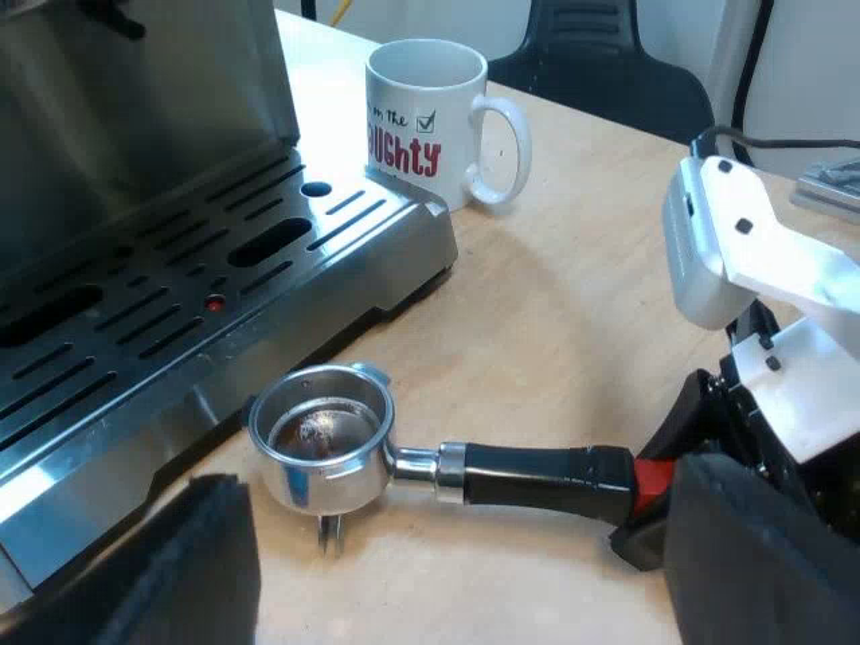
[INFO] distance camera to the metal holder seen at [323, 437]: 14 inches
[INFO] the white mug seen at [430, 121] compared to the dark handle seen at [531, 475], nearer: the dark handle
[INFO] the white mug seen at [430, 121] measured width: 4 inches
